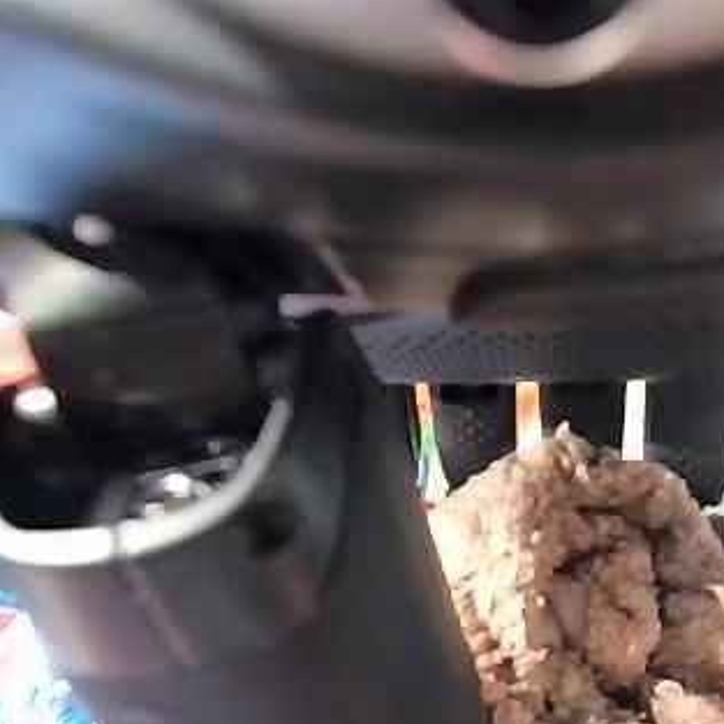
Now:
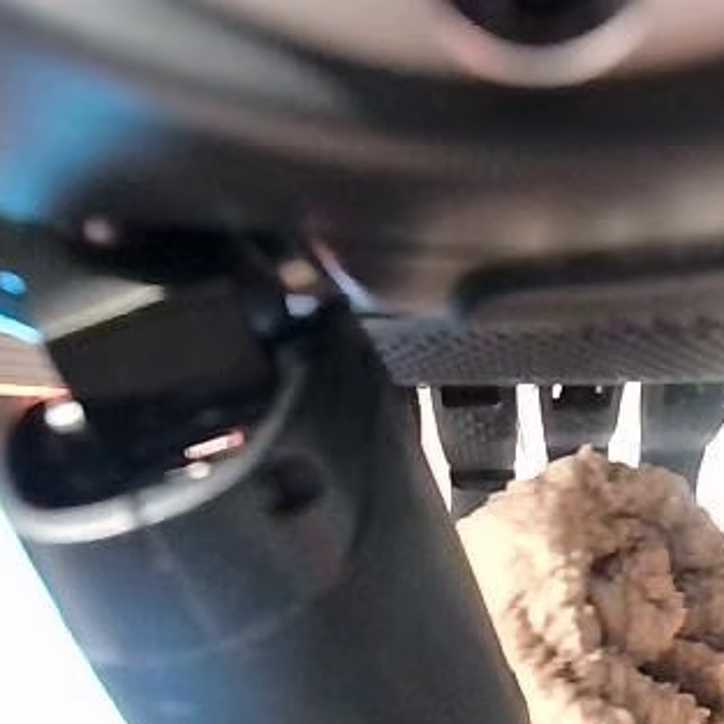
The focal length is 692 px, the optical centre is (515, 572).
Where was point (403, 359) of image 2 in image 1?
on the gripper
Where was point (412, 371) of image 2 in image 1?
on the gripper
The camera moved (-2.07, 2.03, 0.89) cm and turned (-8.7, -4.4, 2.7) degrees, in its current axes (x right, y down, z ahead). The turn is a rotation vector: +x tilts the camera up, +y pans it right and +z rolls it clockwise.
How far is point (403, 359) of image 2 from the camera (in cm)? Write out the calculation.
Match in image 1: it moves with the camera, so can't triangulate
Depth by eye ≈ 7.6 cm
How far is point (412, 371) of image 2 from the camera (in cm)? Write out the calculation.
Match in image 1: it moves with the camera, so can't triangulate
Depth by eye ≈ 7.9 cm
